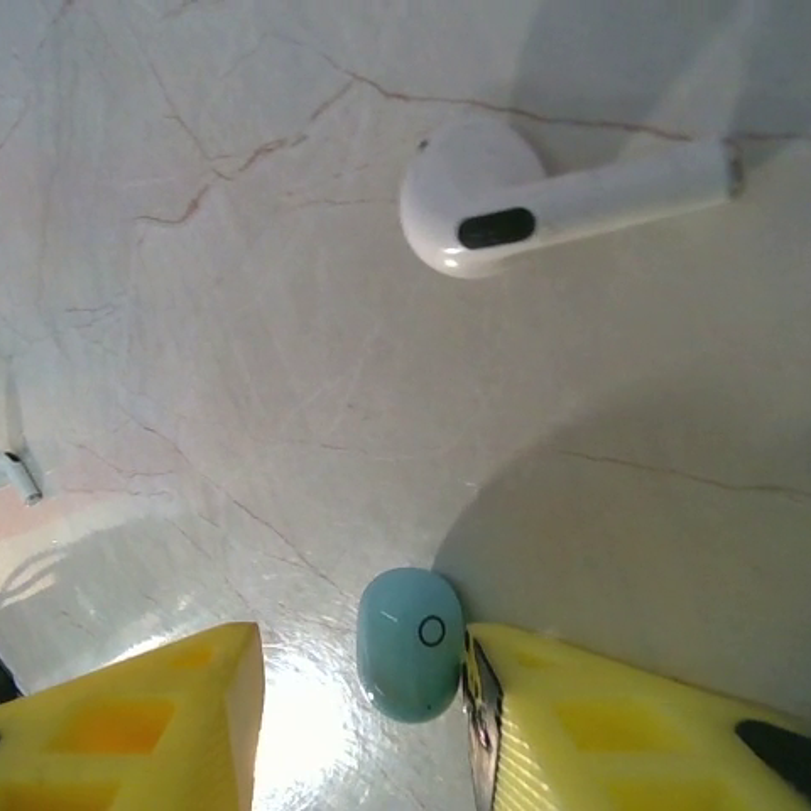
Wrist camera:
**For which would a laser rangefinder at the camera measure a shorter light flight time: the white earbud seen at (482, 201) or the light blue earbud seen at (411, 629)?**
The white earbud

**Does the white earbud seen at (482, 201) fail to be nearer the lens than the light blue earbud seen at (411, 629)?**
No

